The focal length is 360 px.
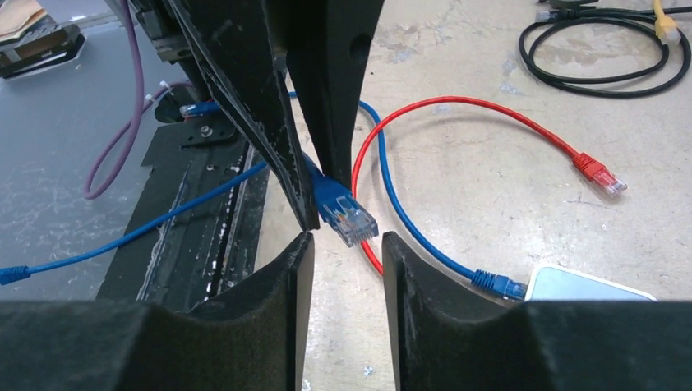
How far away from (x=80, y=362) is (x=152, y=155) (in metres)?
0.444

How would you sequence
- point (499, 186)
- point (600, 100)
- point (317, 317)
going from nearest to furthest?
point (317, 317), point (499, 186), point (600, 100)

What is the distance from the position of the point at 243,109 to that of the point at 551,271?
21.2cm

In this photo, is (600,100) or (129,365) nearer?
(129,365)

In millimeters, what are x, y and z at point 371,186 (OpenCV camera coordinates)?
(24, -9, 327)

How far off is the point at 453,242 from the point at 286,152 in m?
0.190

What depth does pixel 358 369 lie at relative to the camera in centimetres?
23.9

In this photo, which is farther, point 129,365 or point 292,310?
point 292,310

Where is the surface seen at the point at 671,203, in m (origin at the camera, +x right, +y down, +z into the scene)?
(0.236, 0.006, 0.251)

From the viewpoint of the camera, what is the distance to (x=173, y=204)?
0.364m

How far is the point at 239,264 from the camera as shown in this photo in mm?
312

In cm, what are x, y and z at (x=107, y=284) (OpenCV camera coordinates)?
(-21.7, 8.1, 32.3)

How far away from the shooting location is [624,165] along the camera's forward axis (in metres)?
0.277

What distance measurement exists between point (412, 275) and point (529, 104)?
30.6 cm

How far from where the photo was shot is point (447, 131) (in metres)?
0.342

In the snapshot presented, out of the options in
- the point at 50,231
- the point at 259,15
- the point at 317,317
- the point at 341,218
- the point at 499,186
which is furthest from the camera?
the point at 50,231

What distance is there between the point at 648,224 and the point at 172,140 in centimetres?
46.6

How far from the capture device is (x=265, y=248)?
31.5cm

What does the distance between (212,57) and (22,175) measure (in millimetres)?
529

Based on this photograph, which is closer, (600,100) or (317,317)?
(317,317)

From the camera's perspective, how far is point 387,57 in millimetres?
435

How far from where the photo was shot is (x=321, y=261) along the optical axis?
29.4 cm

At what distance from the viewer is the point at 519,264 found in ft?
0.831
